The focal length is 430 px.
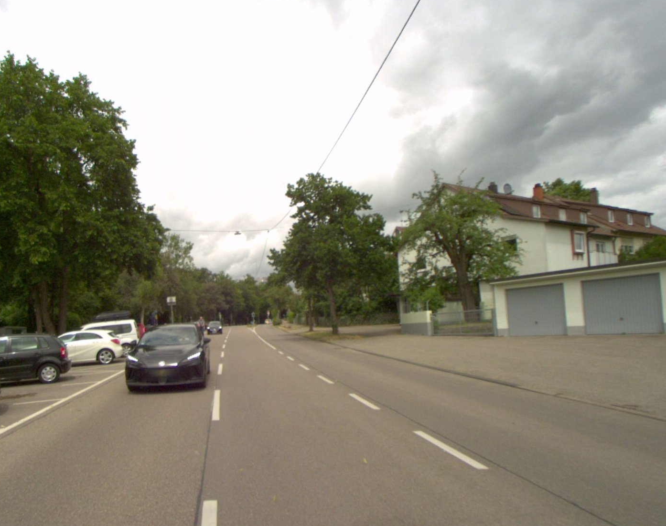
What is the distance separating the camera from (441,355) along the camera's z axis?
16842mm

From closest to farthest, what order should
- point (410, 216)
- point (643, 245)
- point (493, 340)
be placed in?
point (493, 340) → point (410, 216) → point (643, 245)

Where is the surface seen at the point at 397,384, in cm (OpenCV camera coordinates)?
(147, 301, 1102)

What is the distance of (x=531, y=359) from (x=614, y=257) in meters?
27.2

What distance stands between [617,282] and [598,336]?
2.09 meters

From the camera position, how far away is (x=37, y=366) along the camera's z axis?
403 inches

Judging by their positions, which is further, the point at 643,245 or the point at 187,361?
the point at 643,245

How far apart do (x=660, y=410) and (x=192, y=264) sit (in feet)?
212

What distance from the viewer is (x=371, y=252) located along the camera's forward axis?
29152mm

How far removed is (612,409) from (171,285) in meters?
44.8

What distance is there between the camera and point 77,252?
21797mm

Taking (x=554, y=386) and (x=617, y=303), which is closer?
(x=554, y=386)

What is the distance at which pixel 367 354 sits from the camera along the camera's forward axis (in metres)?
18.6

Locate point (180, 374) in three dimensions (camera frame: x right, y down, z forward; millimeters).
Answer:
(-3250, 2342, 8587)

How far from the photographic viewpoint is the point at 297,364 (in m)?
16.0

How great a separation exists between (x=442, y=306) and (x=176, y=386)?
64.6ft

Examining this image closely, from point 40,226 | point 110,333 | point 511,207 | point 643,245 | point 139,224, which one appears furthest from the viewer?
point 643,245

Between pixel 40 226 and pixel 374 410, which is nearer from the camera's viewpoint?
pixel 374 410

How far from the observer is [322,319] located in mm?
53041

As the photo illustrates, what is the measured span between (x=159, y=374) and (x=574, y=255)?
3204 cm

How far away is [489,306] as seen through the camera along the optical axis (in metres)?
33.4

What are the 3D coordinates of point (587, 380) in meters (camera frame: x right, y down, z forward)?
(5.18, 2.57, 10.46)

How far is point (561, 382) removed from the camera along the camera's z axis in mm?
10595
